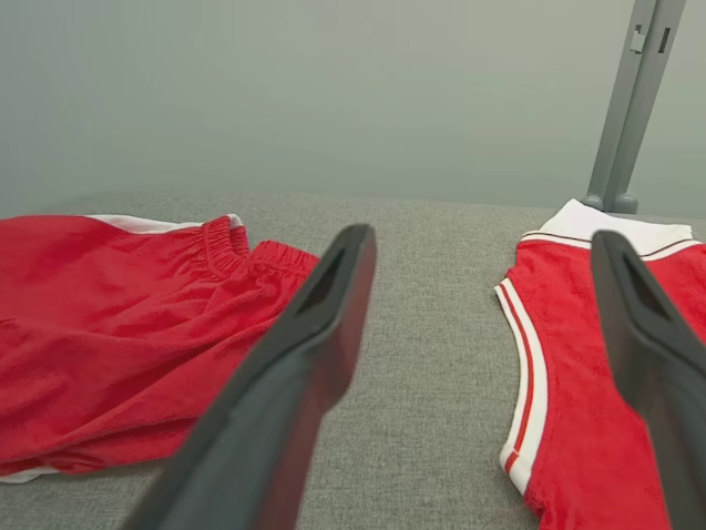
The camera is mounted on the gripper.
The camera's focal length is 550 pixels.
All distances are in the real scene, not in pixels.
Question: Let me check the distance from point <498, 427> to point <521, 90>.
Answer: 54.6 centimeters

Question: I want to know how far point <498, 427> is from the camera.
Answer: 27.1 centimeters

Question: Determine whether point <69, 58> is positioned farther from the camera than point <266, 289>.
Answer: yes

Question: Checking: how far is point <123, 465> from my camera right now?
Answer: 26.5 centimeters

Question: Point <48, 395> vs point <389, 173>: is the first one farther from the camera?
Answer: no

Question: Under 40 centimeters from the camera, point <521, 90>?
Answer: no

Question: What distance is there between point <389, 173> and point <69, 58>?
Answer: 38.9 centimeters

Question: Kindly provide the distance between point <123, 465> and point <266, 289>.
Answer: 9.6 centimeters

